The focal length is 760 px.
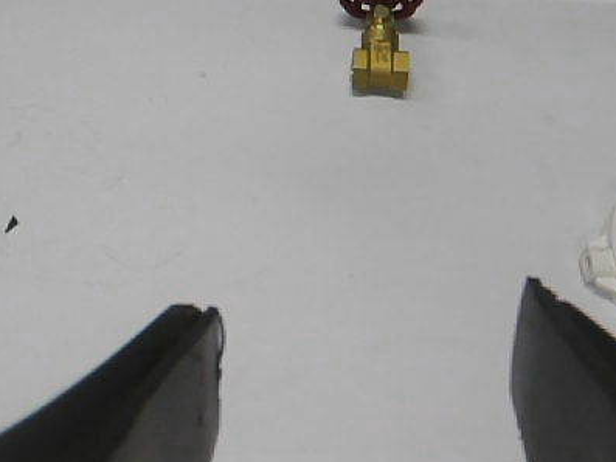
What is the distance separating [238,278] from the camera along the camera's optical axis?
387mm

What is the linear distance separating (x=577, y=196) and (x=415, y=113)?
0.105 meters

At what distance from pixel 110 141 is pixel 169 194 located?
0.049 meters

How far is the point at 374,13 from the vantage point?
0.451 metres

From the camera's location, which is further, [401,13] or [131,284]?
[401,13]

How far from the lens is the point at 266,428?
0.349 meters

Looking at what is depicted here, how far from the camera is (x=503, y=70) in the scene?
46.7 centimetres

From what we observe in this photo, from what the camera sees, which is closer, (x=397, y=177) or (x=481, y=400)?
(x=481, y=400)

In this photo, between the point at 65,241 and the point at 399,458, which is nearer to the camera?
the point at 399,458

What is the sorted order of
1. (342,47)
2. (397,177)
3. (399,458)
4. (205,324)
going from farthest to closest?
(342,47), (397,177), (399,458), (205,324)

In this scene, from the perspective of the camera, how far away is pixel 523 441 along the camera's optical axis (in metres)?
0.118

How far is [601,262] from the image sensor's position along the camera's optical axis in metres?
0.383

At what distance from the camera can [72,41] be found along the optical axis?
0.465 m

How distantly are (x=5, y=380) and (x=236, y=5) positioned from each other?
263 millimetres

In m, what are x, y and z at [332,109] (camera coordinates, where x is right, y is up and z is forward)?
(0.015, 0.072, 0.447)

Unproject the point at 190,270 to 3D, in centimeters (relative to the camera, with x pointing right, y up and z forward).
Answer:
(-5.8, -1.9, 38.9)

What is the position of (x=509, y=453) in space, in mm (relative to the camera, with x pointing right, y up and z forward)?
(91, -100, 345)

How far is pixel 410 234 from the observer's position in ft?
1.323

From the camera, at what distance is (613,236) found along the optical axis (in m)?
0.387

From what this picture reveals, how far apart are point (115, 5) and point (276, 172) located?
0.163m

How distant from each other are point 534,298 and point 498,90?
36.6 centimetres

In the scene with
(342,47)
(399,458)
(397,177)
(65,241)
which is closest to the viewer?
(399,458)

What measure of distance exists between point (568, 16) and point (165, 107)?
10.72 inches
